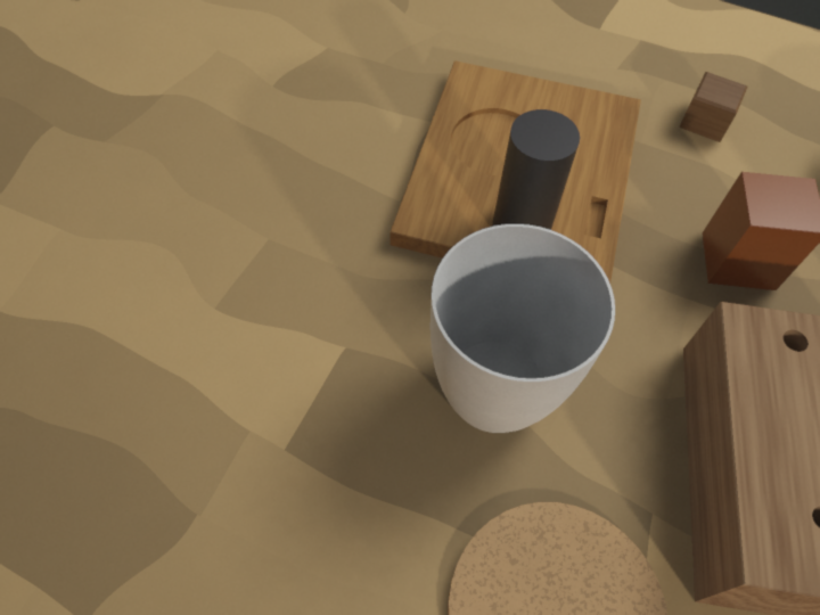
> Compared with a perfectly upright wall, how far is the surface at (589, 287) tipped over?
~1 deg.
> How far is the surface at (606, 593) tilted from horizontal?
~0 deg.
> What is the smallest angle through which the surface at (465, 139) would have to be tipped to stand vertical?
~90 deg.
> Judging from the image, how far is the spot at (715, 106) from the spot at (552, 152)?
~148mm.
